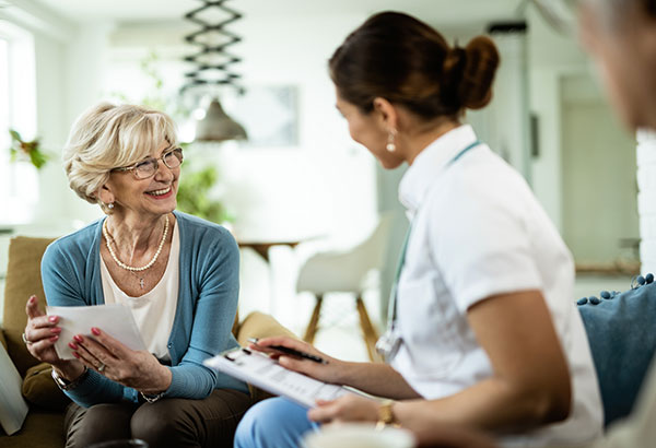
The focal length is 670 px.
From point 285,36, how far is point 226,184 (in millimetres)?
1525

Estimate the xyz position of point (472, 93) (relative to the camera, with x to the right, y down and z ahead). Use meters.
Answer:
(0.25, -0.22, 1.15)

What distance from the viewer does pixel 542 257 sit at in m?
1.05

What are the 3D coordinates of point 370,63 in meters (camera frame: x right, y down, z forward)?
(0.07, -0.28, 1.16)

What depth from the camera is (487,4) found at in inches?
243

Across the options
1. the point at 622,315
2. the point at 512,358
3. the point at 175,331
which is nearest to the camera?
the point at 512,358

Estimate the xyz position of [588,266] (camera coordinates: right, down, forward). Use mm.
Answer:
(3318, 536, 8539)

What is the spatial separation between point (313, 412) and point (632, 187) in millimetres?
8646

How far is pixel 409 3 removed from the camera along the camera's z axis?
6023mm

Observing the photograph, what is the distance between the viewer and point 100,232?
5.97ft

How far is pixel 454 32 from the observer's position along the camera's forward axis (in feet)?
22.0

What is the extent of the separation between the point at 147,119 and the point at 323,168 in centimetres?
466

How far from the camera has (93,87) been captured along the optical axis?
6.44 meters

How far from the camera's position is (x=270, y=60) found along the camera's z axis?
21.2ft

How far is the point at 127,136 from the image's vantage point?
174 cm

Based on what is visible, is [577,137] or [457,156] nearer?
[457,156]

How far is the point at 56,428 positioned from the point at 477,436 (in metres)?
1.41

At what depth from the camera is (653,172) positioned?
80.5 inches

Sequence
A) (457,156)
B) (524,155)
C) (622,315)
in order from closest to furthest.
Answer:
(457,156) < (622,315) < (524,155)

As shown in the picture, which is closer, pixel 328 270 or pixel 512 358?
pixel 512 358

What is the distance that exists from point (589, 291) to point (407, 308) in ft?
23.6

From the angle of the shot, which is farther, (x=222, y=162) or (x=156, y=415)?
(x=222, y=162)

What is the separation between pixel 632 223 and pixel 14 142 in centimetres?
728
